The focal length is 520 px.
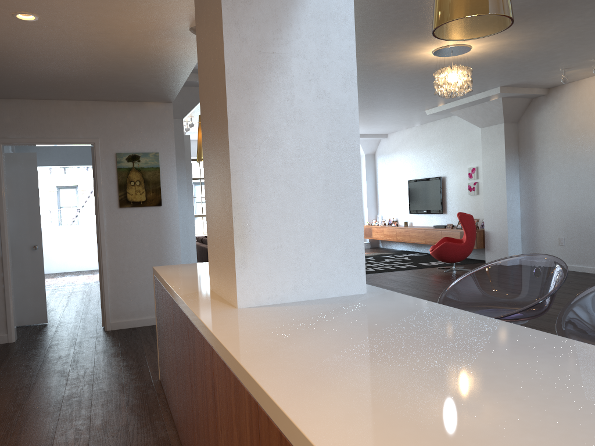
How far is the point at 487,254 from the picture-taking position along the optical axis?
971 cm

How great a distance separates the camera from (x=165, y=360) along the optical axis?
11.2ft

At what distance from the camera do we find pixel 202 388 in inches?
79.2

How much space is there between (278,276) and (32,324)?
505 cm

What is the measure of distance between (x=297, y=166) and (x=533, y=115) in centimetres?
794

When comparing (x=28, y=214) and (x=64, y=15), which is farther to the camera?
(x=28, y=214)

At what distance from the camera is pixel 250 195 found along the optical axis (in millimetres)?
2144

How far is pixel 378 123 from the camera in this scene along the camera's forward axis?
11423mm

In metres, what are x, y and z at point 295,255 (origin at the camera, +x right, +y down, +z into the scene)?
(-0.01, 0.14, 2.22)

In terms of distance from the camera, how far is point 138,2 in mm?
3006

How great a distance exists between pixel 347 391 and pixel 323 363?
0.21 metres

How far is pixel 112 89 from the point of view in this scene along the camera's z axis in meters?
5.07

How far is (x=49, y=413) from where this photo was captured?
3.34m

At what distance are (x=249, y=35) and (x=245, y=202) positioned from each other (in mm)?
692

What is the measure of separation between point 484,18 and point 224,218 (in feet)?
4.81

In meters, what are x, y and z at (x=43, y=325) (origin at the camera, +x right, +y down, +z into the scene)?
(-2.99, 1.21, 6.07)

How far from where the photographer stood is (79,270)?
1180 cm

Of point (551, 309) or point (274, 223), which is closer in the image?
point (274, 223)

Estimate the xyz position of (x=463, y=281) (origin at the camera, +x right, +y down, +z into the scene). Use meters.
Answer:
(0.76, 0.27, 2.35)

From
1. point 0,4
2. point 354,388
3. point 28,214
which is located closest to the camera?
point 354,388

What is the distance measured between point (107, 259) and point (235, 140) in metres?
4.03

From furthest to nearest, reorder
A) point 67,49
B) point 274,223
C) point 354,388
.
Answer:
point 67,49 → point 274,223 → point 354,388

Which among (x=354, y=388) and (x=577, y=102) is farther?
(x=577, y=102)
